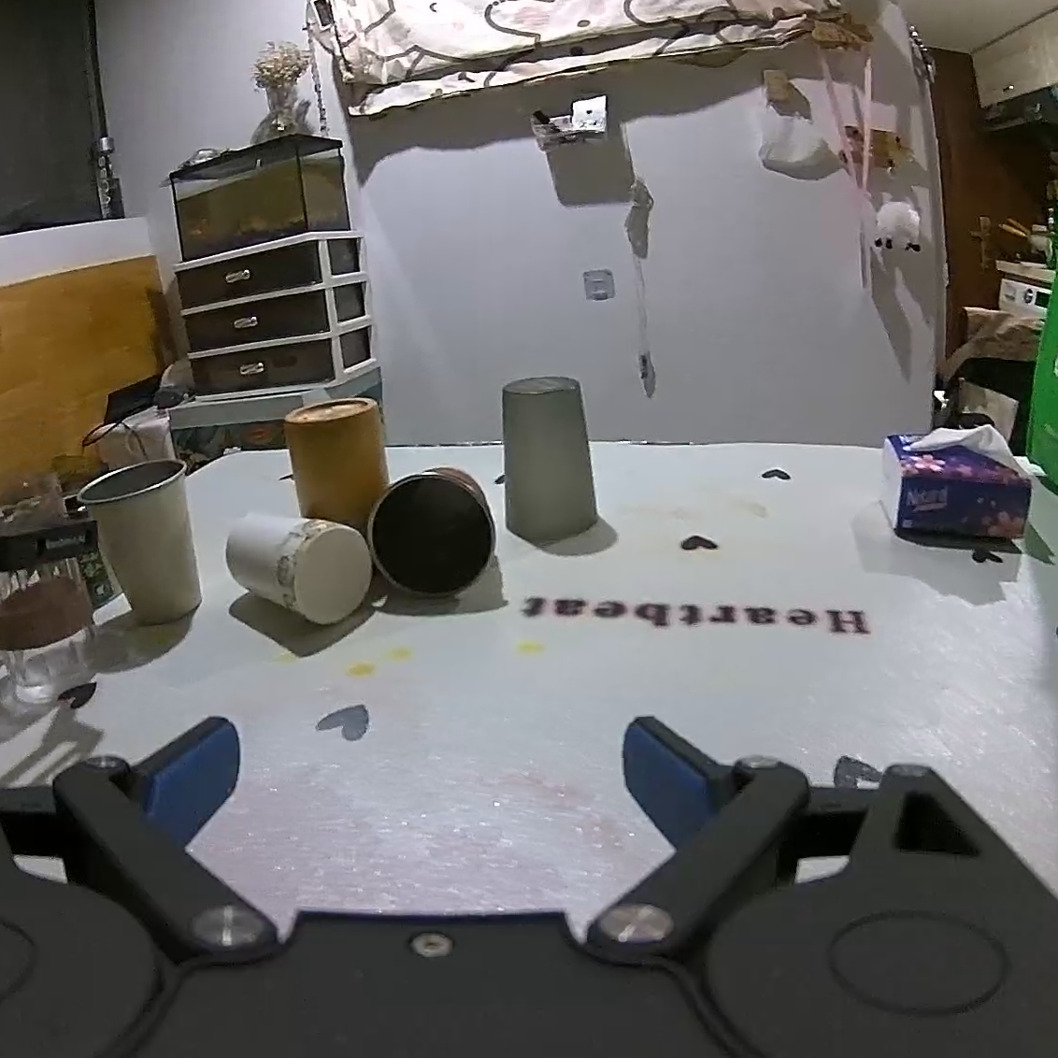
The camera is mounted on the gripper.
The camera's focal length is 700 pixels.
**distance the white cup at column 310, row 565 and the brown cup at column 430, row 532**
They're about 8.2 centimetres apart.

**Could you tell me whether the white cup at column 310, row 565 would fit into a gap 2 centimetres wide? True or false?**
False

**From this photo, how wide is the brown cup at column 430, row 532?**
Approximately 8.4 centimetres.

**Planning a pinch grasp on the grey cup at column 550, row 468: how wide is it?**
Looks like 6.6 centimetres.

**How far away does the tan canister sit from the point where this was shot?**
The depth is 47.4 centimetres.

